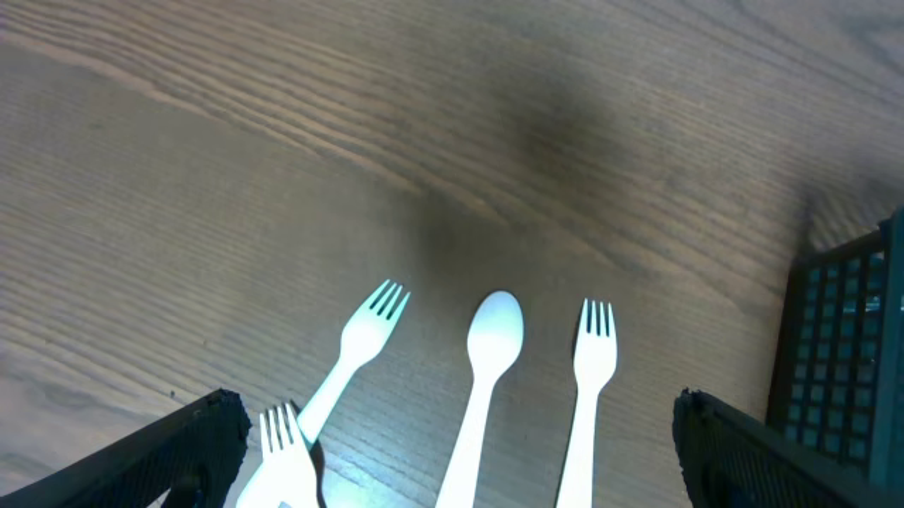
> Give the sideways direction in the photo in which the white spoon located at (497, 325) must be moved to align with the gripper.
left
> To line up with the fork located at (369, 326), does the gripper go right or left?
left
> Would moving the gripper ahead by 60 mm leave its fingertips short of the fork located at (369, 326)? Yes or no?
yes
